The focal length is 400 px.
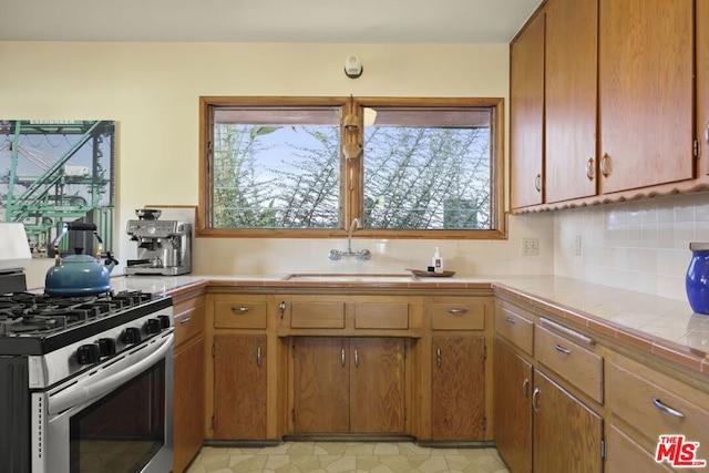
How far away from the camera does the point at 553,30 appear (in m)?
2.01

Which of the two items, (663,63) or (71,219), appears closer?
(663,63)

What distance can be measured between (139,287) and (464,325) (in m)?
1.63

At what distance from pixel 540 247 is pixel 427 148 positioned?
0.99 m

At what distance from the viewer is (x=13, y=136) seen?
8.69 feet

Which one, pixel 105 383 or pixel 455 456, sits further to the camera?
pixel 455 456

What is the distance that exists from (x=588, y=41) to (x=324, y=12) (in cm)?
140

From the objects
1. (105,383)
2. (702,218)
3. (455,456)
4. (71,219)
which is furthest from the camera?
(71,219)

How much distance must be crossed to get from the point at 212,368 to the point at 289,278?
630 mm

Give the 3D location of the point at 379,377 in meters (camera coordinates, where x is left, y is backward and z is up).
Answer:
(-0.14, -2.22, -0.78)

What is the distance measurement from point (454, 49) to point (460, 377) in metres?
2.07

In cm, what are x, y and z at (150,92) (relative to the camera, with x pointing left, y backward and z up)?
(136, -268, 96)

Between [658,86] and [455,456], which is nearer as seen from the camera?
[658,86]

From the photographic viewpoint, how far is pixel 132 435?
1.38 metres

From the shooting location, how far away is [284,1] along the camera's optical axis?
7.28 ft

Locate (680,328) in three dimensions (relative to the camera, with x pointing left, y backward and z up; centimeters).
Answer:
(-86, -106, -24)

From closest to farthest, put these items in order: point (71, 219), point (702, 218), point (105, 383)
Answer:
1. point (105, 383)
2. point (702, 218)
3. point (71, 219)

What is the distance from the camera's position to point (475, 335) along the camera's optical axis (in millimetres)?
2139

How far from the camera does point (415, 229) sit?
270 cm

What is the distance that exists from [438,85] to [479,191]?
29.7 inches

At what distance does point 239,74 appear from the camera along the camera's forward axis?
8.80 feet

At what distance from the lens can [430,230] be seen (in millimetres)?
2693

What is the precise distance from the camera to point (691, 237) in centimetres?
156
